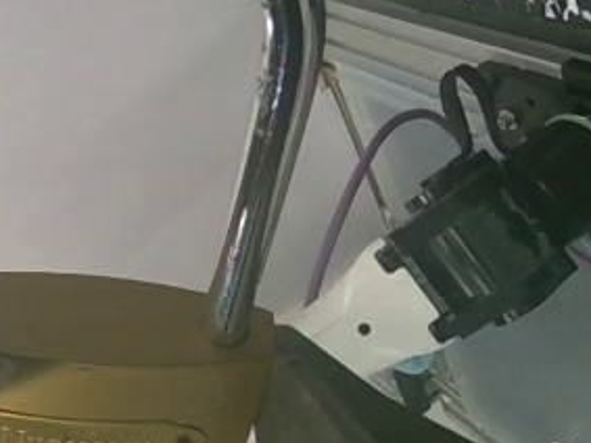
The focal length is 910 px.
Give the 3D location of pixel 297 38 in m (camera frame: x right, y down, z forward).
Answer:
(0.000, -0.022, 0.111)

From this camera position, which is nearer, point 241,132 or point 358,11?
point 358,11

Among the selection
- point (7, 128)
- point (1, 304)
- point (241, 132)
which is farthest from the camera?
point (241, 132)

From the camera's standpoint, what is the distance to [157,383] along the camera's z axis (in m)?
0.13

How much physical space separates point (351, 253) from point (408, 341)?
1.439 feet

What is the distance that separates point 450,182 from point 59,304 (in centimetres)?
40.4

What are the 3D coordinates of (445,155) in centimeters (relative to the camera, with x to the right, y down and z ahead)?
(11.3, -5.2, 75.2)

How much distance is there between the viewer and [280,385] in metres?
0.12

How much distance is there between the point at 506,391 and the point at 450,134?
35.6 cm

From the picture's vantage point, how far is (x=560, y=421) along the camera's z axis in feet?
2.91

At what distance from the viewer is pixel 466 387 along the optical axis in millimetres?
1046

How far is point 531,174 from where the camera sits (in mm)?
528

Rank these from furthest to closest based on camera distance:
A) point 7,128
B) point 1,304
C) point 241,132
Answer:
1. point 241,132
2. point 7,128
3. point 1,304

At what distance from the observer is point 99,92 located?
729 mm

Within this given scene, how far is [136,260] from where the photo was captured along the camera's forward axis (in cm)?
80.8

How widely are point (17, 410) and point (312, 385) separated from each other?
47mm

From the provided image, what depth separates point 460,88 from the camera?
66.0 centimetres

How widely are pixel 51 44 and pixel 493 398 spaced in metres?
0.59

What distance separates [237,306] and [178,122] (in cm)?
66.2

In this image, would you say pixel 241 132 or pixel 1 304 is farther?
pixel 241 132

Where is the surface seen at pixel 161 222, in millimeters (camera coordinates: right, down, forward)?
(-121, 1, 809)

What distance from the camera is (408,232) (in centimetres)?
50.0

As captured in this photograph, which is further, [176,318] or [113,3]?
[113,3]
